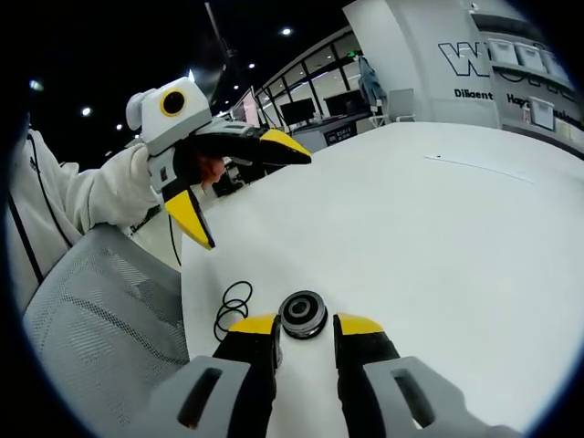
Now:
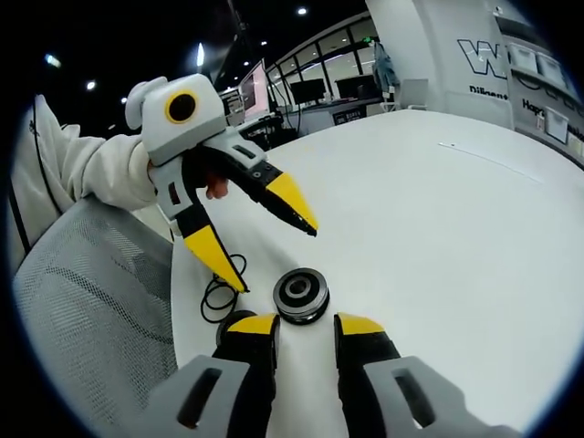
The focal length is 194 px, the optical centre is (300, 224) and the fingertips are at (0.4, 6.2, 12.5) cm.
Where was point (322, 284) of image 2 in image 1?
[320, 304]
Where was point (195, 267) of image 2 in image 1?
[204, 293]
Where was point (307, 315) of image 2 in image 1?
[309, 331]
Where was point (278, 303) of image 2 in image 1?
[283, 321]
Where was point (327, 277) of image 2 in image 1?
[324, 298]
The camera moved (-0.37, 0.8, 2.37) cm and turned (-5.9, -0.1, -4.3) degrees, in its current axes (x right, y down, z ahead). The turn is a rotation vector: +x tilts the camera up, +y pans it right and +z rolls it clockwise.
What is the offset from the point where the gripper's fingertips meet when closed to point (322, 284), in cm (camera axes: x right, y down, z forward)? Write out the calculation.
In image 1: (320, 304)
Lens distortion: small
Without the rotation = (320, 304) rotated by (5.9, 0.1, 4.3) degrees = (315, 283)
Disparity in x = 315 - 322 = -7 px, too small to triangulate
Depth ≈ 13.6 cm
Right of the camera ≈ 1.6 cm
Down from the camera ≈ 4.4 cm
Offset = (right, down, depth) - fingertips = (1.6, 4.4, 13.6) - (0.4, 6.2, 12.5) = (1.2, -1.8, 1.1) cm
Between the fingers? maybe
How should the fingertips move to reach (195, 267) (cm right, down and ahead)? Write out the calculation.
In image 1: (204, 293)
Lens distortion: too large to triangulate
Depth ≈ 22.2 cm
Right of the camera ≈ -13.7 cm
Down from the camera ≈ 5.7 cm
Offset = (right, down, depth) - fingertips = (-13.7, 5.7, 22.2) - (0.4, 6.2, 12.5) = (-14.1, -0.5, 9.7) cm
Between the fingers? no
